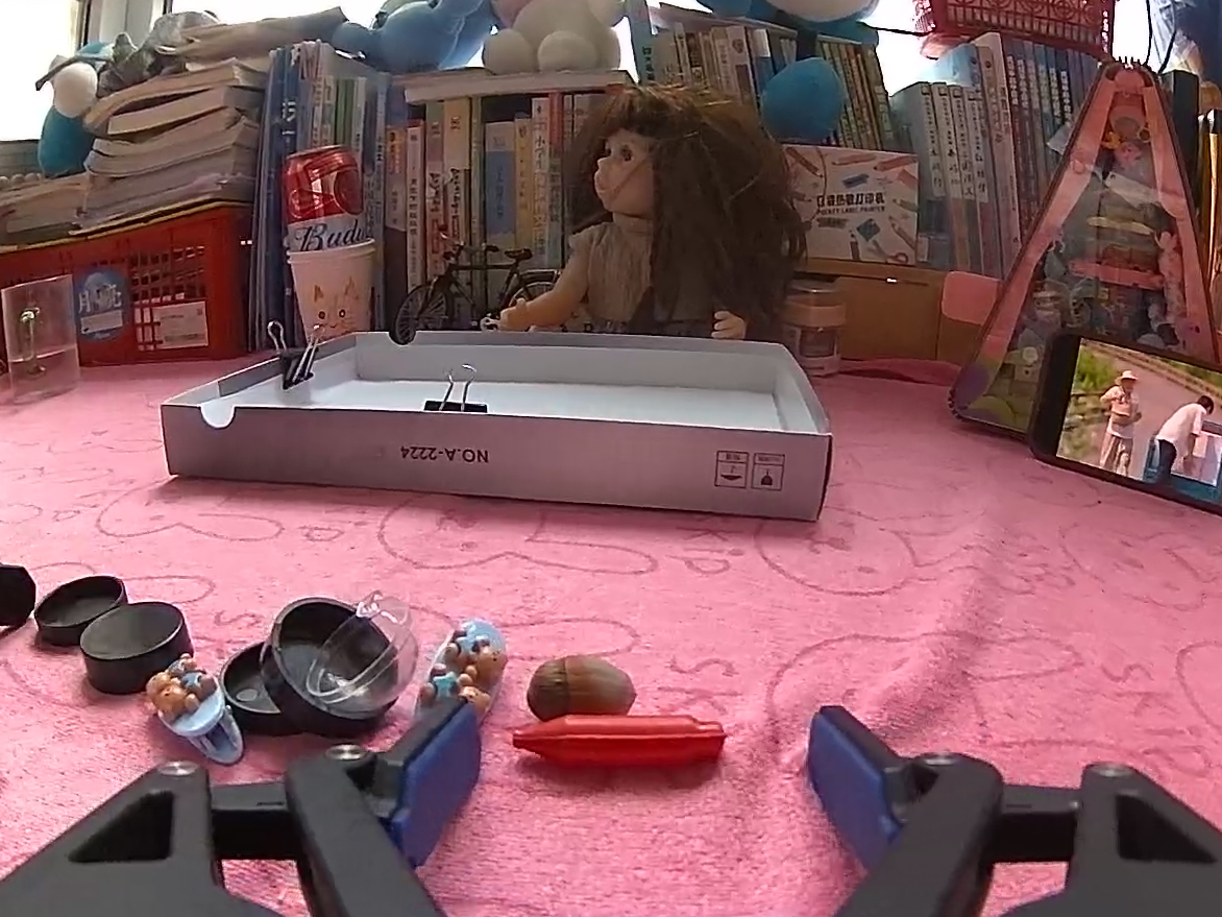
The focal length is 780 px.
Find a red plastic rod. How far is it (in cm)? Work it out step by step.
Location: (573, 741)
Edge pixels: (513, 741), (724, 741)
Span in the image = 724 − 513 = 211 px
Physical span ≈ 4.5 cm
Depth = focal length × physical span ÷ span in the image = 780 × 4.5 ÷ 211 = 16.6 cm
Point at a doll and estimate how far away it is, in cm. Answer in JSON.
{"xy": [694, 241], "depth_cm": 51.0}
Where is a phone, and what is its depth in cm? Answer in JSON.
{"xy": [1181, 430], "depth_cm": 35.1}
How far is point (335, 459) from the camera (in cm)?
31.2
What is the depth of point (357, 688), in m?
0.164
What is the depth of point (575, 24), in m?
0.611
